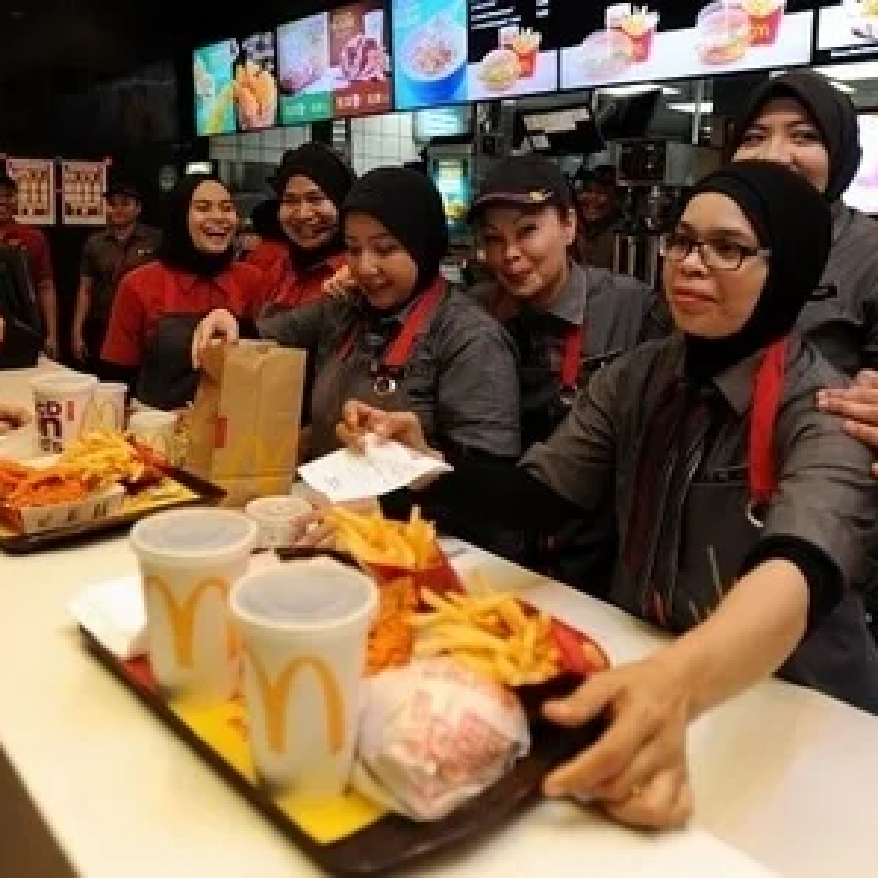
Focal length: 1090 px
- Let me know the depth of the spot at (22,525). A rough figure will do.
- 1.17 m
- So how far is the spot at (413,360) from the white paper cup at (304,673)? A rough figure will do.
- 0.79 m
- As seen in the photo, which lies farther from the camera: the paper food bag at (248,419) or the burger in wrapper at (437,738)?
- the paper food bag
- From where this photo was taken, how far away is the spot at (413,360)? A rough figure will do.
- 1.42 m
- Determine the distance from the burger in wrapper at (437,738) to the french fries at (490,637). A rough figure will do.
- 0.08 m
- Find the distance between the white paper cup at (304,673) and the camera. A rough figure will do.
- 0.65 m
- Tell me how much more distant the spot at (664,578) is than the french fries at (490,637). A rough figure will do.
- 0.32 m
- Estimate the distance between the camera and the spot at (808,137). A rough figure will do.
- 1.39 m
